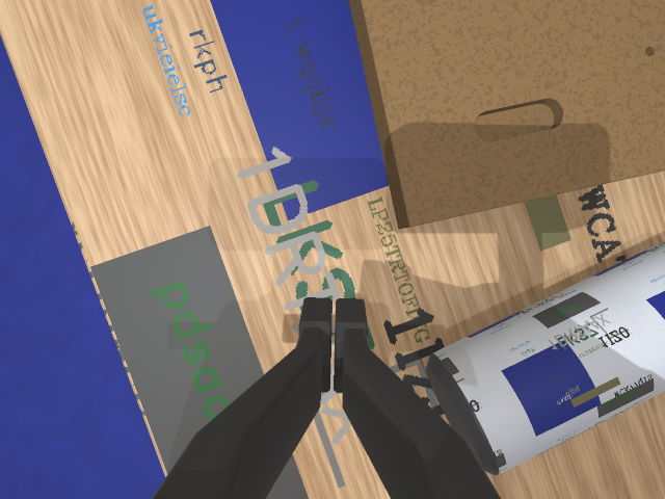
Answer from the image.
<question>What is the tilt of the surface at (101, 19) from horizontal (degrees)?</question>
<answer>0</answer>
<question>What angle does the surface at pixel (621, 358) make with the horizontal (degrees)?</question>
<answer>10</answer>
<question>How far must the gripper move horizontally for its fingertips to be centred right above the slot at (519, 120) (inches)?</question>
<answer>5</answer>
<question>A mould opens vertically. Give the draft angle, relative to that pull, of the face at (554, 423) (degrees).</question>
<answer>76</answer>
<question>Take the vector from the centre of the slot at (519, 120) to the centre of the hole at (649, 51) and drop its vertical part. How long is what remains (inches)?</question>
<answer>3</answer>
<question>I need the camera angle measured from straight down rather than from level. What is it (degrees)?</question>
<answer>3</answer>
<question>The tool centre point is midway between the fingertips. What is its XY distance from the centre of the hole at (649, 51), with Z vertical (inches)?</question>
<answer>7</answer>
